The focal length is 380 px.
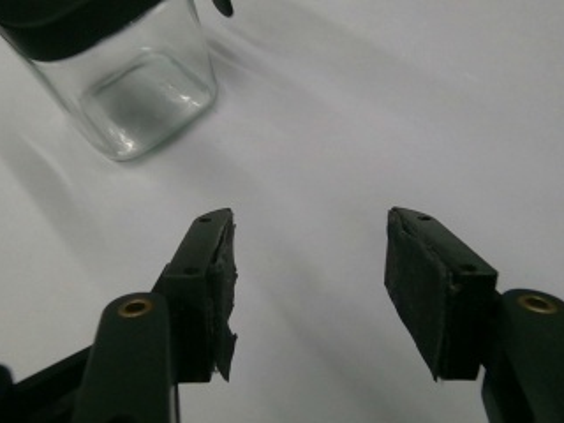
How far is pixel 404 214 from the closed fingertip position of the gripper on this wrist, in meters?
0.029

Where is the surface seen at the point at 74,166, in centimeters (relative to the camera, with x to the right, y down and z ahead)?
(-10.8, -2.4, 19.8)

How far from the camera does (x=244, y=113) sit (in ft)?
0.676

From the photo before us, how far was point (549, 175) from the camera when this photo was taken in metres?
0.176

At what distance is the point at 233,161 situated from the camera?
19.2 cm

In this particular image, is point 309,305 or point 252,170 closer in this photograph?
point 309,305

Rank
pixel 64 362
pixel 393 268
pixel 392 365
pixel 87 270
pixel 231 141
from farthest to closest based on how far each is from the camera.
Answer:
pixel 231 141
pixel 87 270
pixel 392 365
pixel 393 268
pixel 64 362

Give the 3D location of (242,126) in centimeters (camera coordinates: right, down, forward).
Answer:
(-2.1, -4.5, 20.2)

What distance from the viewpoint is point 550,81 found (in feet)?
0.660

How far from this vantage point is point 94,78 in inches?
8.99

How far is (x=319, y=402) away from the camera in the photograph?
0.457 ft

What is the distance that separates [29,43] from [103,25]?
25 millimetres

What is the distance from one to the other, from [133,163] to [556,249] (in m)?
0.199

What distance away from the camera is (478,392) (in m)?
0.138

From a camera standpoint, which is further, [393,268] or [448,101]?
[448,101]

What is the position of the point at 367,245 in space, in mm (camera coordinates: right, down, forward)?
(37, 15, 166)

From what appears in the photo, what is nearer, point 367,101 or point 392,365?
point 392,365

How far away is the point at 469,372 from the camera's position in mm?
73

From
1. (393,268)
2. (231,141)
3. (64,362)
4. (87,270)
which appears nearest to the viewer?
(64,362)

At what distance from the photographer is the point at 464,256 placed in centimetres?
7.5

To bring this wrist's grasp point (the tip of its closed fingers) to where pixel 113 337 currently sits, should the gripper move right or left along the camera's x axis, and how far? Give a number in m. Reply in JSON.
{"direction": "left", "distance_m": 0.034}

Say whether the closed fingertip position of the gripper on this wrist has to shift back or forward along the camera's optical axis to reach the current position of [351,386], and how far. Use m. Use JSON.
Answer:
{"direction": "forward", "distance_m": 0.029}

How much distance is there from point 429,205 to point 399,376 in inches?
2.95

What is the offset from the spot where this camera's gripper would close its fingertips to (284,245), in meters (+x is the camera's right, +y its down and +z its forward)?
(-0.006, 0.007, 0.057)

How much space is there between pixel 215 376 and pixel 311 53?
0.179m

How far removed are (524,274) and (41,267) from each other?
0.686ft

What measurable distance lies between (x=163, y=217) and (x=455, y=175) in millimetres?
139
